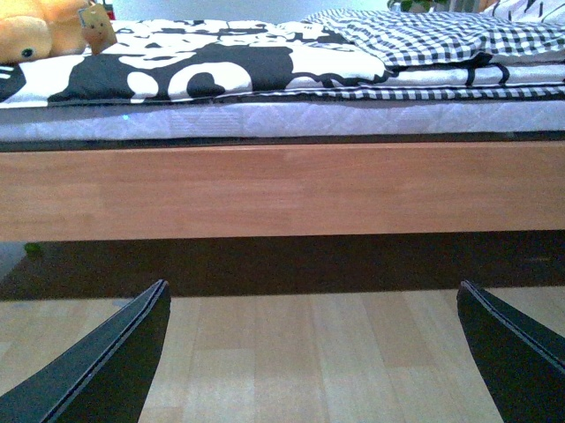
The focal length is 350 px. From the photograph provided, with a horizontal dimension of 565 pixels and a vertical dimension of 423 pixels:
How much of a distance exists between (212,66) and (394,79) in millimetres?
288

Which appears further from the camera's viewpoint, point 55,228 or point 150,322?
point 55,228

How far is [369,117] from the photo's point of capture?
0.569m

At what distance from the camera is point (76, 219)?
59.1 cm

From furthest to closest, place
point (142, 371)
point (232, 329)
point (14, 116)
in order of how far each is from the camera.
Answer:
point (232, 329), point (14, 116), point (142, 371)

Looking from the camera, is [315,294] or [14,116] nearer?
[14,116]

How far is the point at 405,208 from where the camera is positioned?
607 mm

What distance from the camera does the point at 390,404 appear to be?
609 mm

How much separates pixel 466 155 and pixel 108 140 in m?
0.581

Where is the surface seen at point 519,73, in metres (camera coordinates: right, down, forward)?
(0.384, -0.231, 0.564)

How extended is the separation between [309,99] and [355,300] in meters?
0.482

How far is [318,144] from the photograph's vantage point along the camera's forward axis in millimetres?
563

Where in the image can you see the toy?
(40, 31)

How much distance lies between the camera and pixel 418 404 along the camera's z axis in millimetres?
606

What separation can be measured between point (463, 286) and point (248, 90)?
503 mm

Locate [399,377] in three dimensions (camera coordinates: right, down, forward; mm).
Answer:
(219, 306, 657)

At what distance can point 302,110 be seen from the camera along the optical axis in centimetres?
55.6

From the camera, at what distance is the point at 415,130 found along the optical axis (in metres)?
0.581
